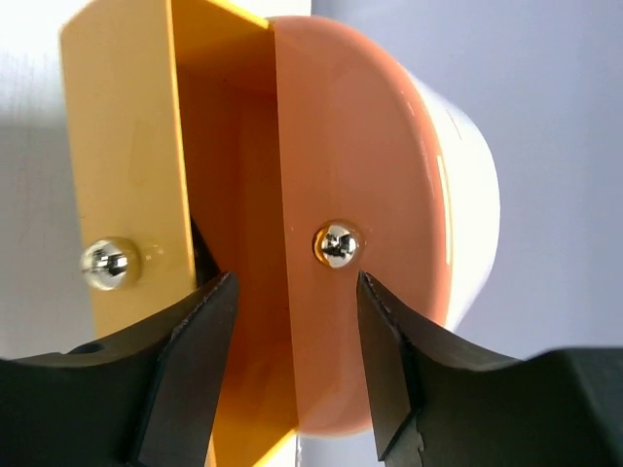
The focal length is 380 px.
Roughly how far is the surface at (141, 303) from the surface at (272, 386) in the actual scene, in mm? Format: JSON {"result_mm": 111}
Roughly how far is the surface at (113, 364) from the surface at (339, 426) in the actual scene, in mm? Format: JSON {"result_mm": 158}
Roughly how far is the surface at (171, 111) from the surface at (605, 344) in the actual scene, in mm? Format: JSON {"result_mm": 424}
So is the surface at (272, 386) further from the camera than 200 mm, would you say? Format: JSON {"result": true}
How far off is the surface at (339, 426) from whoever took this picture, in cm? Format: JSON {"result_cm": 19.2}
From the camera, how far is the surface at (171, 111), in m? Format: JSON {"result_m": 0.140}
